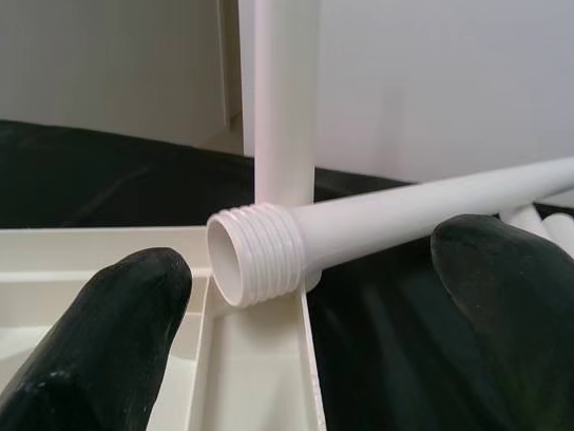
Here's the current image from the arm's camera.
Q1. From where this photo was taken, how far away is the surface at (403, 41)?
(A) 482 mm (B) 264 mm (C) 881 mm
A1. (A) 482 mm

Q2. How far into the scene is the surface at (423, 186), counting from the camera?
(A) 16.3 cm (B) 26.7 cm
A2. (B) 26.7 cm

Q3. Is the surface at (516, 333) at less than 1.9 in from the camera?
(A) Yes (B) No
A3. (B) No

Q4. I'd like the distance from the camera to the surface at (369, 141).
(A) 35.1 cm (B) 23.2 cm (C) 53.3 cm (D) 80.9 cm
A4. (C) 53.3 cm

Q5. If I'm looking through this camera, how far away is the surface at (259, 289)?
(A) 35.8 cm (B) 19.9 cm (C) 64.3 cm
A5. (B) 19.9 cm

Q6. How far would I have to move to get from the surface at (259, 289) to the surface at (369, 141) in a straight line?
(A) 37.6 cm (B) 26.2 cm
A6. (A) 37.6 cm

